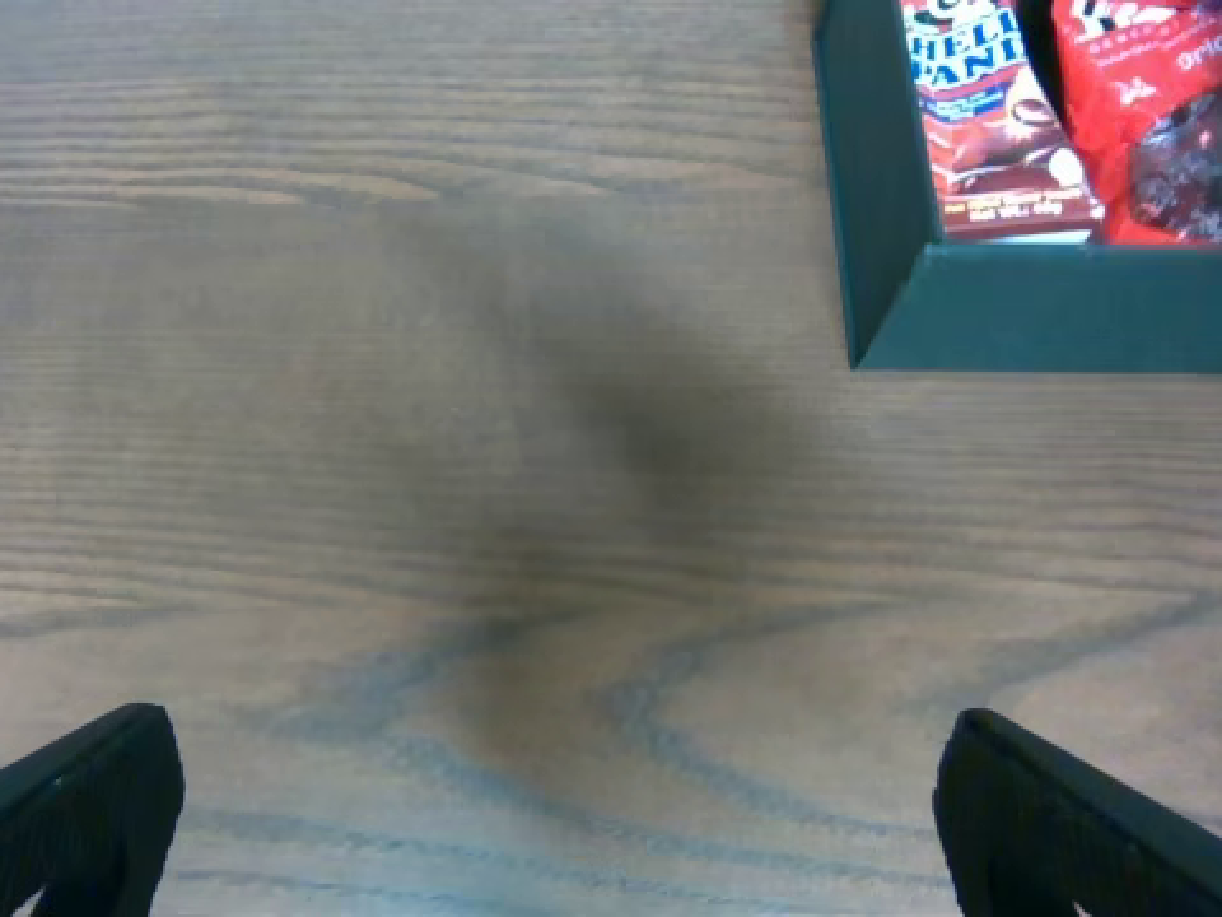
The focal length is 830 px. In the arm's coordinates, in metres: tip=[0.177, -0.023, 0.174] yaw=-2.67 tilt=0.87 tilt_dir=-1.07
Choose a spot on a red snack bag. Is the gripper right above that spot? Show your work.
Red snack bag: at (1174, 64)
Spot straight below the gripper: (568, 797)
Offset right in the picture: about 0.235 m
Offset up in the picture: about 0.261 m
Picture right, in the arm's axes = (cos(yaw), sin(yaw)) = (cos(-2.67), sin(-2.67)) = (-0.891, -0.454)
Picture up, in the arm's axes = (-sin(yaw), cos(yaw)) = (0.454, -0.891)
Move = offset right * picture right + offset up * picture up = 0.235 * (-0.891, -0.454) + 0.261 * (0.454, -0.891) = (-0.091, -0.339) m
New position = tip + move = (0.177, -0.023) + (-0.091, -0.339) = (0.086, -0.362) m
Length of the move = sqrt((-0.091)^2 + (-0.339)^2) = 0.351 m
Lined up (within 0.02 m)? 0.351 >= 0.02, so no
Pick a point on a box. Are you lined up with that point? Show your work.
Box: at (955, 304)
Spot straight below the gripper: (568, 797)
Offset right in the picture: about 0.130 m
Offset up in the picture: about 0.151 m
Picture right, in the arm's axes = (cos(yaw), sin(yaw)) = (cos(-2.67), sin(-2.67)) = (-0.891, -0.454)
Picture up, in the arm's axes = (-sin(yaw), cos(yaw)) = (0.454, -0.891)
Move = offset right * picture right + offset up * picture up = 0.130 * (-0.891, -0.454) + 0.151 * (0.454, -0.891) = (-0.047, -0.194) m
New position = tip + move = (0.177, -0.023) + (-0.047, -0.194) = (0.130, -0.217) m
Length of the move = sqrt((-0.047)^2 + (-0.194)^2) = 0.200 m
Lined up (within 0.02 m)? 0.200 >= 0.02, so no
